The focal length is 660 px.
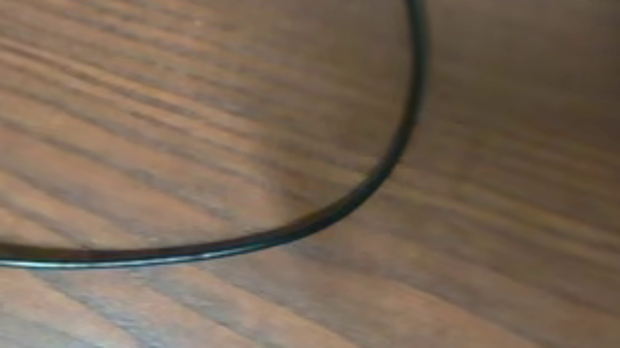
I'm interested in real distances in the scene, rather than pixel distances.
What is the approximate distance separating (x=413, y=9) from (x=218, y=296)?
0.385ft

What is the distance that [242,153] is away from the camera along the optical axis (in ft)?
0.749

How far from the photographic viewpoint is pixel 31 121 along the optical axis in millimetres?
228

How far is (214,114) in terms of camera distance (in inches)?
9.06

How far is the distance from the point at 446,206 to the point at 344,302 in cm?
4.6

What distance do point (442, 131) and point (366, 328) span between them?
0.070 metres

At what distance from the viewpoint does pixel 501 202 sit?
0.228 meters

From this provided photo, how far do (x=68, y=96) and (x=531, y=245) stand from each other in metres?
0.165

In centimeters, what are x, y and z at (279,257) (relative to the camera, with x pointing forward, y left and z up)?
(22.3, 1.1, -2.8)

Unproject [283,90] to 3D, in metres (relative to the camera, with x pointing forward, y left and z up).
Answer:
(0.232, 0.010, 0.028)

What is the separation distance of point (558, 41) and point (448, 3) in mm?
37

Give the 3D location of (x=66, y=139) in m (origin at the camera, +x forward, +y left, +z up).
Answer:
(0.227, 0.087, 0.013)

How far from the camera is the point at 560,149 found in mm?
231

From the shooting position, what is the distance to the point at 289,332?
0.219m

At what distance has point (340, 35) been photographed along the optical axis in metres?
0.236

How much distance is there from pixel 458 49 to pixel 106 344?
155mm

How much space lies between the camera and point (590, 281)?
225mm

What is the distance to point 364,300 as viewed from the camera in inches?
8.72
